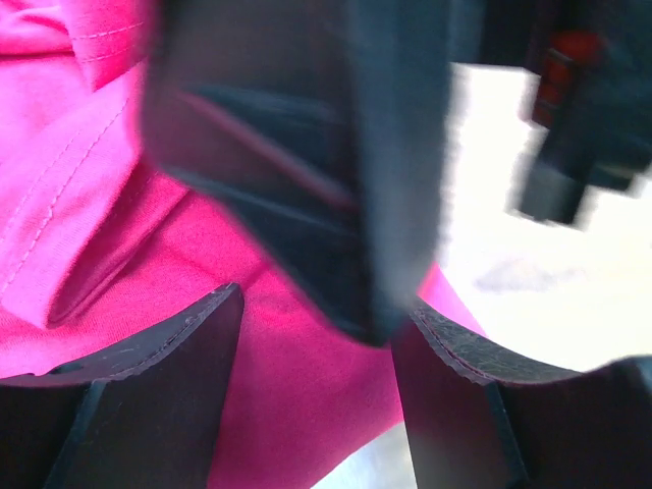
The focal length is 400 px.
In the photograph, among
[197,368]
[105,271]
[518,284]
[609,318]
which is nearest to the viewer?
[197,368]

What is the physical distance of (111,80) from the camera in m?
0.143

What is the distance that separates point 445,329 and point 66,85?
15.5 cm

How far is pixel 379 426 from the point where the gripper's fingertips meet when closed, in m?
0.058

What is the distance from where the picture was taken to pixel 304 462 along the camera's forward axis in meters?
0.140

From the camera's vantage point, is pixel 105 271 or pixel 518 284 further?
pixel 518 284

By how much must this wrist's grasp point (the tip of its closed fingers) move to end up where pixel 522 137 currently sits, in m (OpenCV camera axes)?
(0.128, -0.088, 0.100)

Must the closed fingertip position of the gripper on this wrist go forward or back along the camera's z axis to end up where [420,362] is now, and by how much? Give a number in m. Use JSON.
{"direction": "back", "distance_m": 0.046}

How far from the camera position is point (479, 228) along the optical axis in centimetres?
21.6

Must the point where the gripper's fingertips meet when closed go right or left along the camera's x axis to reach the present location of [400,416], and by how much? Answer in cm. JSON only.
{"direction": "right", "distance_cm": 3.5}

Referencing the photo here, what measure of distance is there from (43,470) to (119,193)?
3.66 inches

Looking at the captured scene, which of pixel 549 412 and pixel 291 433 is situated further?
pixel 291 433

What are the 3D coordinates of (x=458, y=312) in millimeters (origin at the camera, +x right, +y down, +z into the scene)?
(57, 27, 174)

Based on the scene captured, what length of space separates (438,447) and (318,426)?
0.064 meters

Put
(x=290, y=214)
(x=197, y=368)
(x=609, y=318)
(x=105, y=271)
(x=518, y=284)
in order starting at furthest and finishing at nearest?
(x=609, y=318)
(x=518, y=284)
(x=105, y=271)
(x=197, y=368)
(x=290, y=214)

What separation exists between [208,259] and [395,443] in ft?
0.354

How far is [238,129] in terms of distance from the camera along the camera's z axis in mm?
69

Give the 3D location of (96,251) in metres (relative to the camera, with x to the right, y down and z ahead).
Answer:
(-0.075, 0.000, 0.128)

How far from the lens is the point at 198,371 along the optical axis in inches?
4.15

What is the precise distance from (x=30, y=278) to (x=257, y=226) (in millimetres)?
86

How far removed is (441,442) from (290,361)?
0.069 m

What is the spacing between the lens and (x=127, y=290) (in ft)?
0.440

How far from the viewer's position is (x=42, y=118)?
138mm

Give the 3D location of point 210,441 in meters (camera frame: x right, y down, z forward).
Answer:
(-0.035, 0.056, 0.116)

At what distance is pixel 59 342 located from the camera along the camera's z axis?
126 mm

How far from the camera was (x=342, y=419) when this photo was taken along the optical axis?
145 mm

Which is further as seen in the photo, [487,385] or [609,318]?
[609,318]
